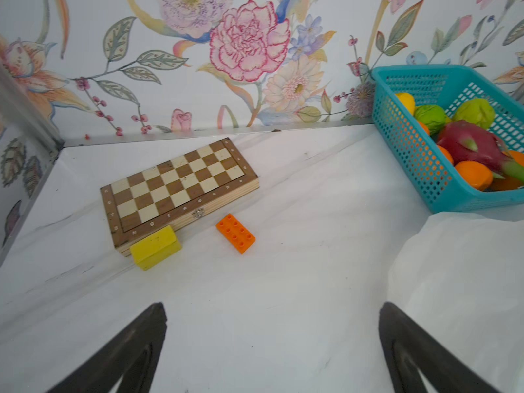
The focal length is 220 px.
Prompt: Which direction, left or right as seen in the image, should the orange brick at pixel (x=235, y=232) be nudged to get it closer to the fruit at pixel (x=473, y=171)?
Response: right

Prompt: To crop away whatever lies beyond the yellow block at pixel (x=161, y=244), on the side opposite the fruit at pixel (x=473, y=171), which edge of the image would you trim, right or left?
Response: left

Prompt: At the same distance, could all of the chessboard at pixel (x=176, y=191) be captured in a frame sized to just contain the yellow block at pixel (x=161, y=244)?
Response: no

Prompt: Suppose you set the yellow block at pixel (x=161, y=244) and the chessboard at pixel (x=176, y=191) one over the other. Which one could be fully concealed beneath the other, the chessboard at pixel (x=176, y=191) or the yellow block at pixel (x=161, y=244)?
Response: the yellow block

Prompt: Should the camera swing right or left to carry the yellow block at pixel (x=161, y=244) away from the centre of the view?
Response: right

